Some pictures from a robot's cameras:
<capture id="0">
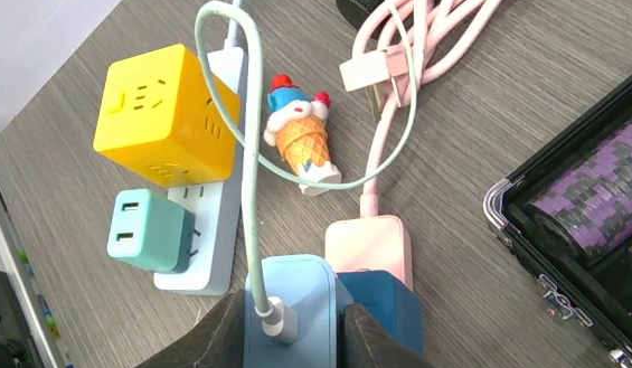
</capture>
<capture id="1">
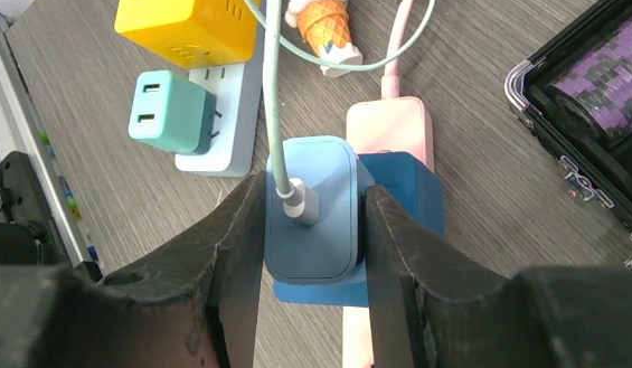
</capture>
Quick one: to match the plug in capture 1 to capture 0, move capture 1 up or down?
down

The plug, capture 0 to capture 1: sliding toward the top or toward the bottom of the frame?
toward the top

